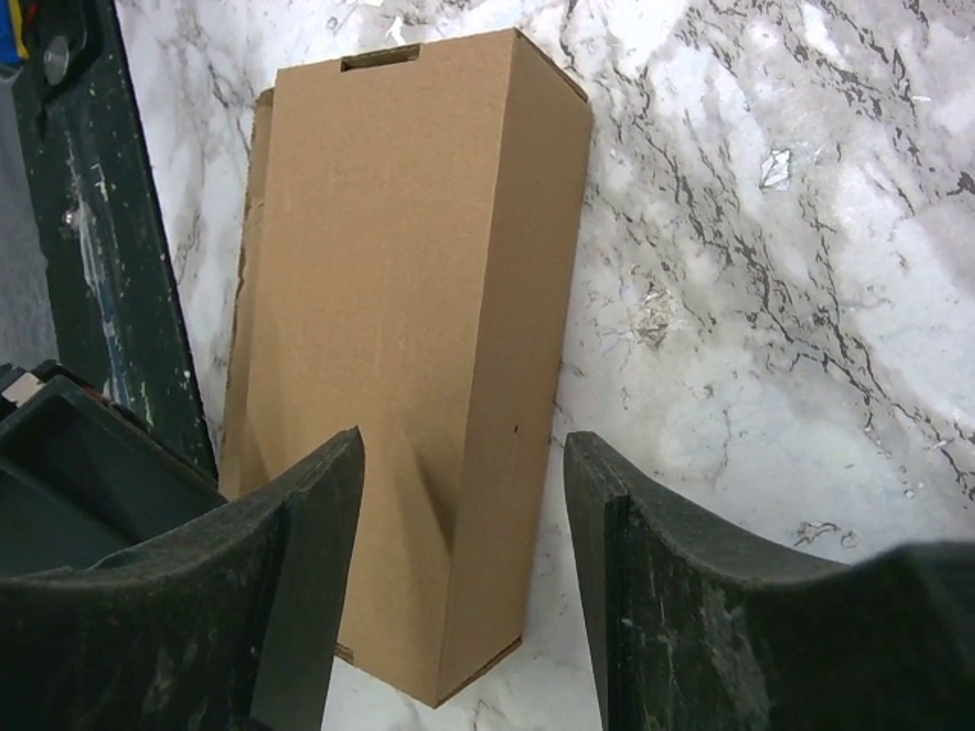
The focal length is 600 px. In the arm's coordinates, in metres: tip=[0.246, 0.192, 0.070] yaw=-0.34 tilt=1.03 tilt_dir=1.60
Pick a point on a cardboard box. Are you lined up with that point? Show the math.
Cardboard box: at (418, 171)
Spot straight below the gripper: (492, 437)
Error right in the image ≈ -0.017 m
Error up in the image ≈ 0.074 m
Image right, in the arm's axes = (cos(yaw), sin(yaw)) = (cos(-0.34), sin(-0.34)) = (0.943, -0.333)
Image up, in the arm's axes = (-sin(yaw), cos(yaw)) = (0.333, 0.943)
Move = error right × image right + error up × image up = -0.017 × (0.943, -0.333) + 0.074 × (0.333, 0.943) = (0.009, 0.075) m
New position = tip + move = (0.246, 0.192) + (0.009, 0.075) = (0.255, 0.267) m
Distance to move = √(0.009² + 0.075²) = 0.076 m
Lined up (within 0.02 m)? 0.076 ≥ 0.02, so no
